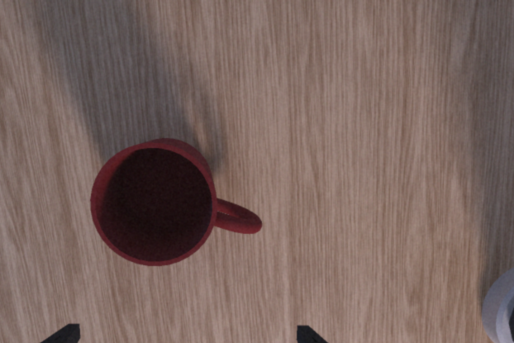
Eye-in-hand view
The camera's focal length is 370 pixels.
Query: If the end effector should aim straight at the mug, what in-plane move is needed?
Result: The sideways and vertical offset from the gripper's axis to the mug is 1.4 in to the left and 0.5 in up.
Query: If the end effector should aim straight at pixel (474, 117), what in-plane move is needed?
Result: The sideways and vertical offset from the gripper's axis to pixel (474, 117) is 8.8 in to the right and 3.2 in up.
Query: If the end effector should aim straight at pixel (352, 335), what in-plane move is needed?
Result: The sideways and vertical offset from the gripper's axis to pixel (352, 335) is 5.3 in to the right and 4.5 in down.
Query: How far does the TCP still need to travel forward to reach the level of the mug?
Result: Along the gripper's pointing direction, the mug lies ahead of the fingertips by 6.9 in.
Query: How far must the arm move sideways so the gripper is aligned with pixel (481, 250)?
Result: The side-to-side move that centers the gripper on pixel (481, 250) is 9.6 in to the right.
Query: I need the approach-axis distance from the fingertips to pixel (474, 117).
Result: In the gripper's forward direction, the gap from the tips to pixel (474, 117) measures 7.5 in.
